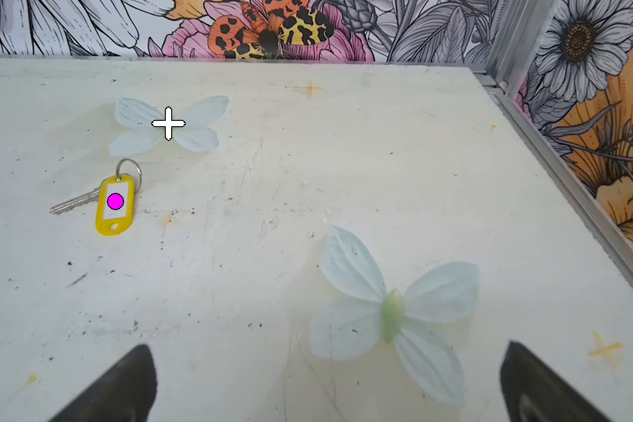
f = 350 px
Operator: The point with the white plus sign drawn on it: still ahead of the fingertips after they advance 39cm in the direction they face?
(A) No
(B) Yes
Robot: A
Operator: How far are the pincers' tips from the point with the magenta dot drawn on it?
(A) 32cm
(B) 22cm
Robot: B
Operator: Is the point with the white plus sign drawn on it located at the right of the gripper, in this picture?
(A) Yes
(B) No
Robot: B
